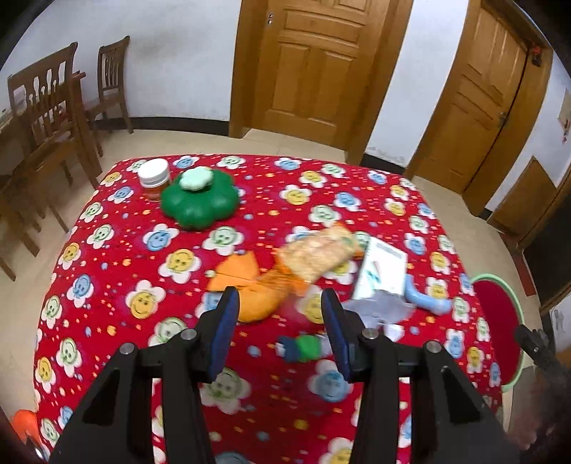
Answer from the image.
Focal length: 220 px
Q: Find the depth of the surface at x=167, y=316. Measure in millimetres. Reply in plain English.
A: I'd say 161 millimeters.
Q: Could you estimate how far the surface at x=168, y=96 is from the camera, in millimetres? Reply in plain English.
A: Estimated at 1260 millimeters.
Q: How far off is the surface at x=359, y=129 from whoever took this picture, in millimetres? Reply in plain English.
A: Its depth is about 1302 millimeters.
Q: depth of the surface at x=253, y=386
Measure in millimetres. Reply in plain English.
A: Maybe 138 millimeters.
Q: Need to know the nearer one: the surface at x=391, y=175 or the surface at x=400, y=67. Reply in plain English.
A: The nearer one is the surface at x=391, y=175.
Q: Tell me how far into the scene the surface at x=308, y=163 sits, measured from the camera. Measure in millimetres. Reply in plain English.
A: About 335 millimeters from the camera.
